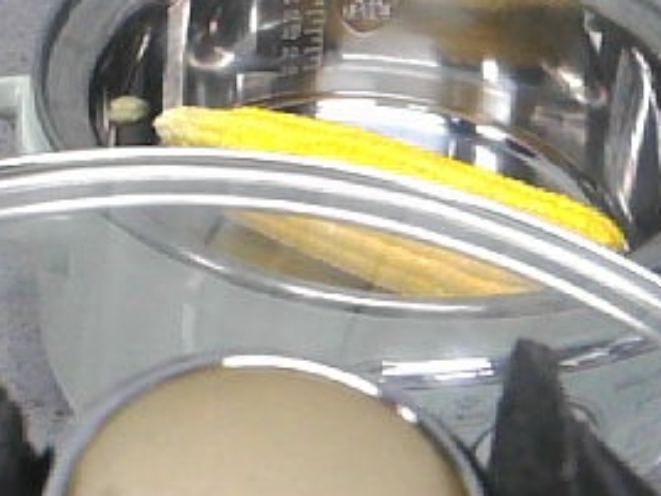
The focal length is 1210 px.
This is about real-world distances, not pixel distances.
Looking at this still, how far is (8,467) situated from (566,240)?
117mm

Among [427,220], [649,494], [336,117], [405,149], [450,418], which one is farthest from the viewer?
[336,117]

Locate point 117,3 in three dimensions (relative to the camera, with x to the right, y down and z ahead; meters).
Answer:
(-0.075, -0.085, 0.419)

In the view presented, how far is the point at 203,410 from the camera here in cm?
10.9

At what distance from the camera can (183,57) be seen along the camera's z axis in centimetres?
45.7

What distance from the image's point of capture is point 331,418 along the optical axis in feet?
0.361

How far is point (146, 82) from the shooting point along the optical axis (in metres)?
0.441

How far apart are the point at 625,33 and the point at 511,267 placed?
0.880 feet

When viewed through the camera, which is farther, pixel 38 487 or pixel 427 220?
pixel 427 220

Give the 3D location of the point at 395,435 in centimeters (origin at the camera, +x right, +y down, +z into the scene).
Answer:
(0.6, 1.7, 10.9)

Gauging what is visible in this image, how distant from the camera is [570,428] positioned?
109mm

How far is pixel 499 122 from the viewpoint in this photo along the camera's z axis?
1.625 ft

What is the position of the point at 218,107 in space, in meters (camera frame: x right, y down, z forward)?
(-0.045, -0.057, 0.485)

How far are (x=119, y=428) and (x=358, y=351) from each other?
128 millimetres

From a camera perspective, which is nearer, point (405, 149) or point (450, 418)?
point (450, 418)

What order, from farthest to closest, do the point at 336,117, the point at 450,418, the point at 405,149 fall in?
the point at 336,117 > the point at 405,149 > the point at 450,418

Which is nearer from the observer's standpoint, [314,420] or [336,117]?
[314,420]

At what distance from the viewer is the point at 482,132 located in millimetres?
497

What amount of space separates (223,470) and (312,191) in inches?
4.11

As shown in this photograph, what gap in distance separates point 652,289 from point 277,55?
12.71 inches

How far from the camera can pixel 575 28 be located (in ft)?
1.517

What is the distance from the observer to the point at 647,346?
193mm

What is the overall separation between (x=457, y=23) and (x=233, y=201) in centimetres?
30.5
